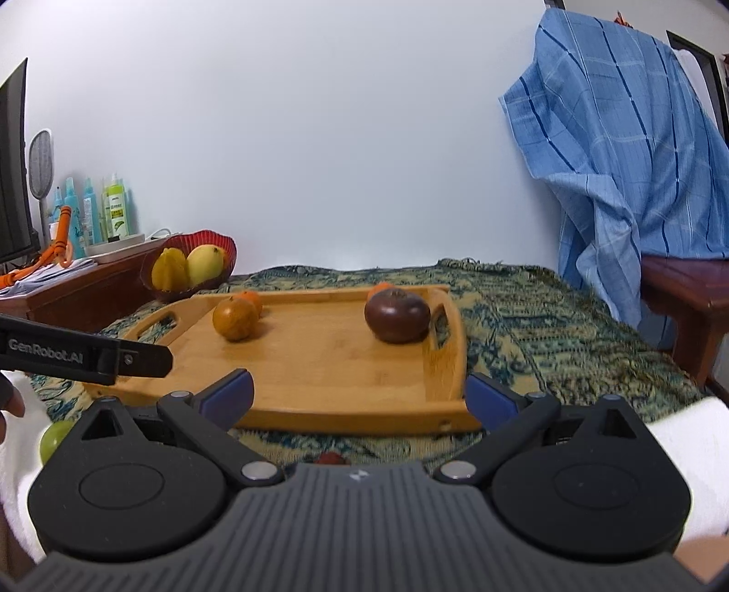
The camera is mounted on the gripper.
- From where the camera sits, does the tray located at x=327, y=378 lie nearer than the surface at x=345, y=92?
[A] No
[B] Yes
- B
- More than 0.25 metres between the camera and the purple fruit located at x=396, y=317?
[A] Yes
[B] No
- A
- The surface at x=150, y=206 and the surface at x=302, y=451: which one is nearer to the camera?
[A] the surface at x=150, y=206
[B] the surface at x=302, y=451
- B
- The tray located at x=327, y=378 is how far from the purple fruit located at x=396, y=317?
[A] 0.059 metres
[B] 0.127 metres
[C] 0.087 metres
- C
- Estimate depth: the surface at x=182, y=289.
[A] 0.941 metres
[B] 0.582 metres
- B
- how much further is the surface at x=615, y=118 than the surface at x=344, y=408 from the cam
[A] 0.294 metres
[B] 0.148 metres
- A
